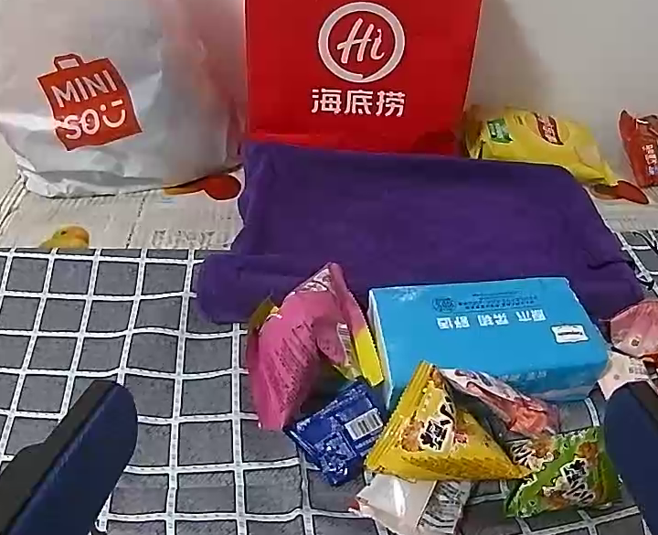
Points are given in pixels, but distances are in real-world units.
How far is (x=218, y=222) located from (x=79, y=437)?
46.3 cm

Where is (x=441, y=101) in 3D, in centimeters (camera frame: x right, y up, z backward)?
(11.5, 17.0, -55.3)

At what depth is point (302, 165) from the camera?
22.54 inches

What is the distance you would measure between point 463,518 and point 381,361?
113 millimetres

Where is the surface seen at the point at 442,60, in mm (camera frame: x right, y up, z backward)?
(111, 204, -523)

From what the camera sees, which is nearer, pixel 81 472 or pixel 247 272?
pixel 81 472

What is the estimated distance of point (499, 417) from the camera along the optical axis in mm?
335

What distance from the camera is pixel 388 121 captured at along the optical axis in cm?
56.8

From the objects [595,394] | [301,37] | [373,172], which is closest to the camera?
[595,394]

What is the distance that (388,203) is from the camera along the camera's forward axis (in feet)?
1.855

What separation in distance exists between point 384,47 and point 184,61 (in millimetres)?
196

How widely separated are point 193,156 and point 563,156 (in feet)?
1.369

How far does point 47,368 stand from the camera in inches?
15.24

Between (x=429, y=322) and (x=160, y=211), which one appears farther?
(x=160, y=211)

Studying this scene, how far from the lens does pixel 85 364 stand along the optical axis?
0.393 m

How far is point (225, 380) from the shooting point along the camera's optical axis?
390mm

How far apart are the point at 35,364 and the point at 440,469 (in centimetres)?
30.3

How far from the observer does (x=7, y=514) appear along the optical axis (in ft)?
0.220

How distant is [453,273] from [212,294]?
0.207 m

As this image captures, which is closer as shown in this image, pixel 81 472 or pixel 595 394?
pixel 81 472

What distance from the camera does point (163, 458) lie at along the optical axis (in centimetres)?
34.1

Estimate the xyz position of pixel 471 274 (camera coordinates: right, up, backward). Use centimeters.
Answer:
(12.5, -0.7, -48.5)

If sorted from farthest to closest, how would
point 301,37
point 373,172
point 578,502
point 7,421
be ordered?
1. point 373,172
2. point 301,37
3. point 7,421
4. point 578,502
